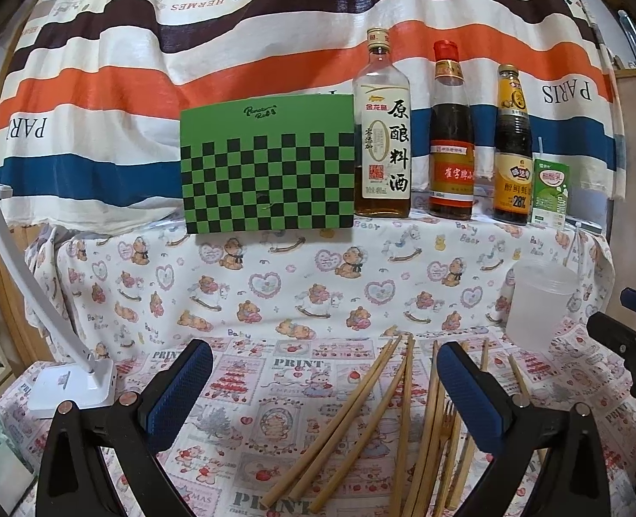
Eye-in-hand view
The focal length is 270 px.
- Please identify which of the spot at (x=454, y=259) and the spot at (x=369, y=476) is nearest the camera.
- the spot at (x=369, y=476)
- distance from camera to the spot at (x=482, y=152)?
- approximately 31.0 cm
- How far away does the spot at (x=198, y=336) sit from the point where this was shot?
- approximately 31.7 cm
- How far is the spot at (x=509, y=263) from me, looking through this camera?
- approximately 29.5 cm
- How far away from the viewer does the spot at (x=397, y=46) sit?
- approximately 26.4 cm
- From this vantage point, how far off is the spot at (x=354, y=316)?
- approximately 31.2 cm
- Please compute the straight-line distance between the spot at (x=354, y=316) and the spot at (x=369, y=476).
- approximately 19.4 cm
